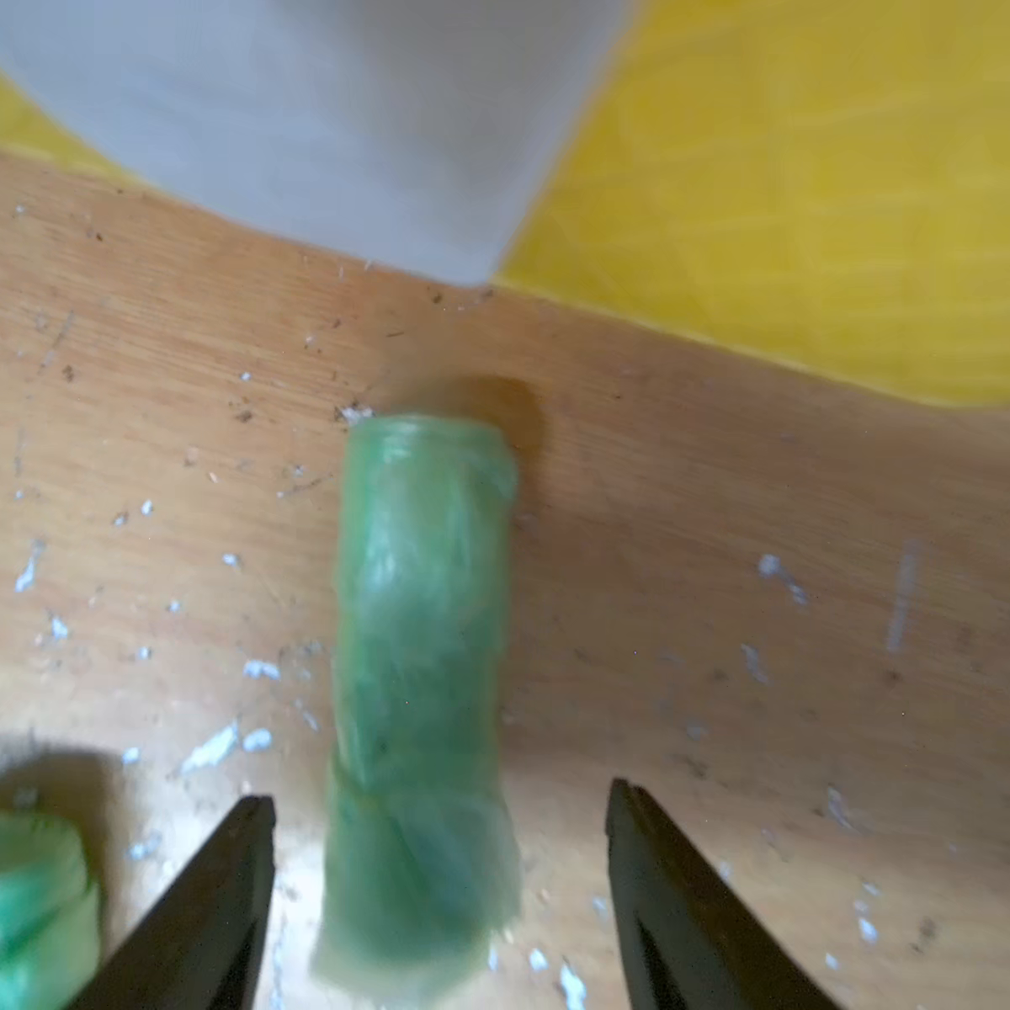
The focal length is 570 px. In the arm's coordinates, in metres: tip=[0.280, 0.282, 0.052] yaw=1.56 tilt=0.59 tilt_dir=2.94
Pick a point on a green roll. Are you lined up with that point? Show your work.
Green roll: at (420, 868)
Going straight down, the gripper lands at: (424, 797)
Offset right in the image ~ -0.001 m
Offset up in the image ~ -0.011 m
Image right, in the arm's axes = (cos(yaw), sin(yaw)) = (cos(1.56), sin(1.56)) = (0.011, 1.000)
Image up, in the arm's axes = (-sin(yaw), cos(yaw)) = (-1.000, 0.011)
Move = offset right * image right + offset up * image up = -0.001 * (0.011, 1.000) + (-0.011) * (-1.000, 0.011) = (0.011, -0.001) m
Target = tip + move = (0.280, 0.282) + (0.011, -0.001) = (0.291, 0.281) m
Length of the move = sqrt(0.011**2 + (-0.001)**2) = 0.011 m
Lined up (within 0.02 m)? 0.011 < 0.02, so yes
